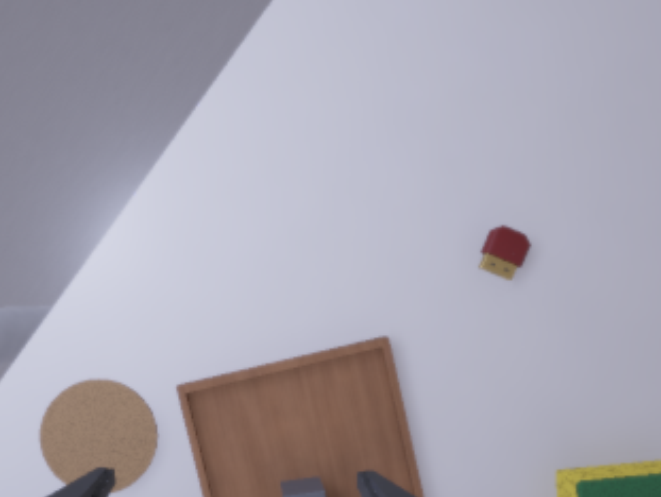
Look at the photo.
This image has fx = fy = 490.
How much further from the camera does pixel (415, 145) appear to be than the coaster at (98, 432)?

by 0.08 metres

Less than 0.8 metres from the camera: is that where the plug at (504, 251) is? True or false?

True.

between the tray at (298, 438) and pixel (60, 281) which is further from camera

I think pixel (60, 281).

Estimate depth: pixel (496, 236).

Its depth is about 0.42 metres.

